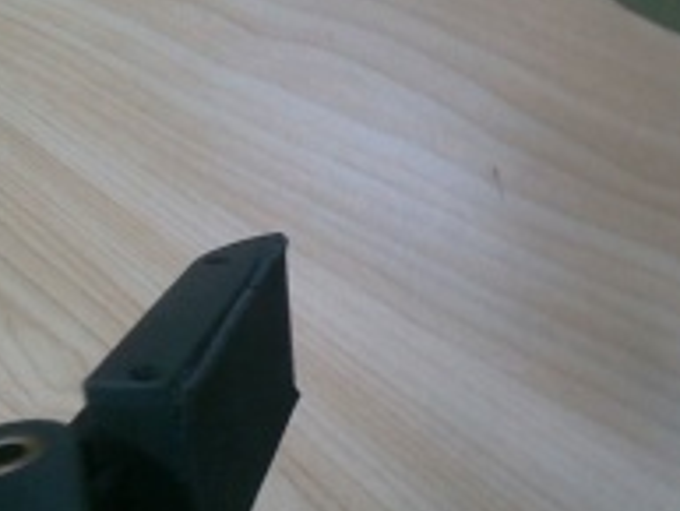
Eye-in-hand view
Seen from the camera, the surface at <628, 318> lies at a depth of 175 mm.
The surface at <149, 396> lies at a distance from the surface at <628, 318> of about 136 mm.
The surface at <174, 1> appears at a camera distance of 264 mm.
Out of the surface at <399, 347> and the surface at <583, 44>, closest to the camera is the surface at <399, 347>.
